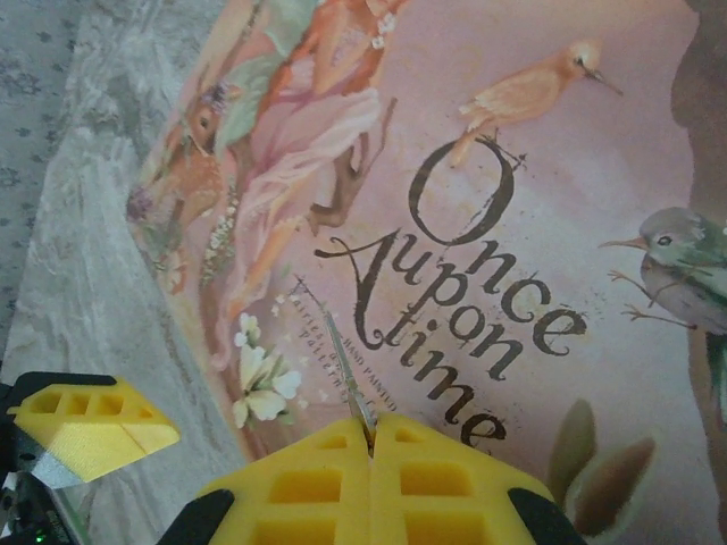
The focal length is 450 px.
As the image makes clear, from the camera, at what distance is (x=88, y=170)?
0.442 metres

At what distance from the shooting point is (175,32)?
1.191 feet

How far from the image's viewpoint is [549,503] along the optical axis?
2.35 inches

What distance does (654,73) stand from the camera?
0.084 m

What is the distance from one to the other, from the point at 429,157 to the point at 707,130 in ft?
0.183

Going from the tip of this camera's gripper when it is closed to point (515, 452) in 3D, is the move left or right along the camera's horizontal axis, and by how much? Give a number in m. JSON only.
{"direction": "right", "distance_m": 0.031}

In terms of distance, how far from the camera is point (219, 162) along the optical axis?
16.4 cm

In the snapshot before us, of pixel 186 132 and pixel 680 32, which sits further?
pixel 186 132

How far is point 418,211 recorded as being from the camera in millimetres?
112

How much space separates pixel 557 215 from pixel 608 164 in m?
0.014

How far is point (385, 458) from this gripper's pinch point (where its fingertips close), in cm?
2.2

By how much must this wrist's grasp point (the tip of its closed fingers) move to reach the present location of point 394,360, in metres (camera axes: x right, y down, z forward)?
(0.007, -0.013, 0.020)

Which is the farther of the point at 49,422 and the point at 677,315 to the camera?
the point at 49,422

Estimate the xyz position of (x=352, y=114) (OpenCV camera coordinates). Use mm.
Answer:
(-4, -46, 127)

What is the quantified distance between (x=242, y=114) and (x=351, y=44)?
0.166ft

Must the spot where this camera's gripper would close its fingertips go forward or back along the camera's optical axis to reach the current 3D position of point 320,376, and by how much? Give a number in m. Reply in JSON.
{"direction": "forward", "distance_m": 0.034}

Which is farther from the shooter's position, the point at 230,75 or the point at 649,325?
the point at 230,75

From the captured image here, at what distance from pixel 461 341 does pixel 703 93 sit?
0.217 ft

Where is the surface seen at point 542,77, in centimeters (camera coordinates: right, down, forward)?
(3.9, -4.3, 9.7)

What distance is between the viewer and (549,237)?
0.305 feet

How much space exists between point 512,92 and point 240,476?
3.75 inches

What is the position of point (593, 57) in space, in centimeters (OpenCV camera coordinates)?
(4.7, -4.5, 9.1)

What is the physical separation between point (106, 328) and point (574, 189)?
16.19 inches

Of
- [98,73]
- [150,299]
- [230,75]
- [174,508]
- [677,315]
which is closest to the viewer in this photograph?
[677,315]

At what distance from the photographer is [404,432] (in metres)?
0.083

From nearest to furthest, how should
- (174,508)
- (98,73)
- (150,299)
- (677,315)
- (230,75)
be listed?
1. (677,315)
2. (230,75)
3. (174,508)
4. (150,299)
5. (98,73)

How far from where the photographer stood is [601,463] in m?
0.085
